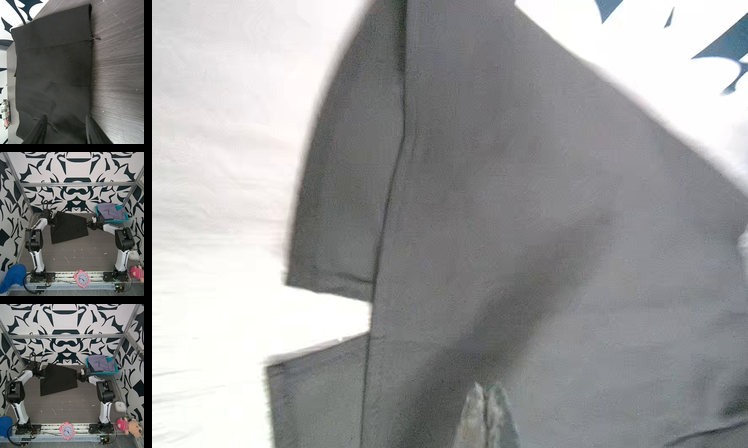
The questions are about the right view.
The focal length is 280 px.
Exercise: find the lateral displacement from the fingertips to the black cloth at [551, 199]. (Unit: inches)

Roughly 2.2 inches right for the black cloth at [551, 199].

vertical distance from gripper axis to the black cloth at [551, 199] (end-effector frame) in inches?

Approximately 0.7 inches up.

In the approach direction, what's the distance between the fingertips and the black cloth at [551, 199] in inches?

Roughly 6.0 inches.

